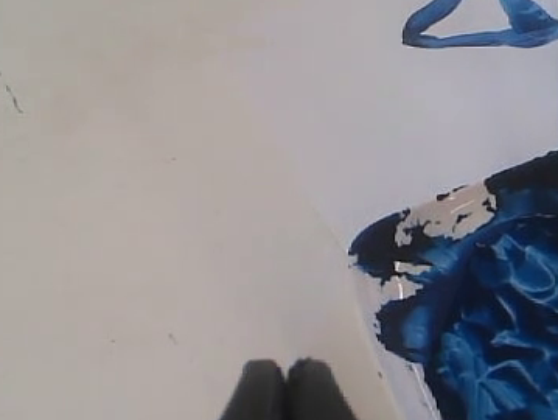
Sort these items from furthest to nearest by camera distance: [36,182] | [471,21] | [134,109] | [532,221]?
1. [471,21]
2. [134,109]
3. [36,182]
4. [532,221]

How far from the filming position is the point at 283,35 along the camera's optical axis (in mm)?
523

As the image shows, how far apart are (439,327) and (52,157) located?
24.7 centimetres

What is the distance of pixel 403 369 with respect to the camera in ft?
1.22

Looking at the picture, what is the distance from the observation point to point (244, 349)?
0.39 meters

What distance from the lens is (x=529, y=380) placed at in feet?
1.21

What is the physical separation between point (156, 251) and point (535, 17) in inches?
12.15

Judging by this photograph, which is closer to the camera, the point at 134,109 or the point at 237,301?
the point at 237,301

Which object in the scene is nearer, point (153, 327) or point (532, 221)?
point (153, 327)

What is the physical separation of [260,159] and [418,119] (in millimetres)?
103

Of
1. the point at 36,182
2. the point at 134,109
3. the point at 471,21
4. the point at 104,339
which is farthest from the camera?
the point at 471,21

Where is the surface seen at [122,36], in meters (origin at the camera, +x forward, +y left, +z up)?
(0.523, 0.107, 0.118)

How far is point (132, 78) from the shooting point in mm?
500

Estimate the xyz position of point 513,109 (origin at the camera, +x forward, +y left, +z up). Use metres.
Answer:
(0.479, -0.146, 0.062)

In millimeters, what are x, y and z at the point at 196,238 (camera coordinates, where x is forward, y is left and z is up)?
(426, 46, -16)

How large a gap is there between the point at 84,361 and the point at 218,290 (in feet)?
0.25

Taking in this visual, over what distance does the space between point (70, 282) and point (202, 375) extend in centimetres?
9.1

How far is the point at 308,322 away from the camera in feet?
1.29

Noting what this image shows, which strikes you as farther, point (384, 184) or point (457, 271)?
point (384, 184)

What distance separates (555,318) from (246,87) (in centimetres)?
23.4

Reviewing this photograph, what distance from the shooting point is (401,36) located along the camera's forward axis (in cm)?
52.1

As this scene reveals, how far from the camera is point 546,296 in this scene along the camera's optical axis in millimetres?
394

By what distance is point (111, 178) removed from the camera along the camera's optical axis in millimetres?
451
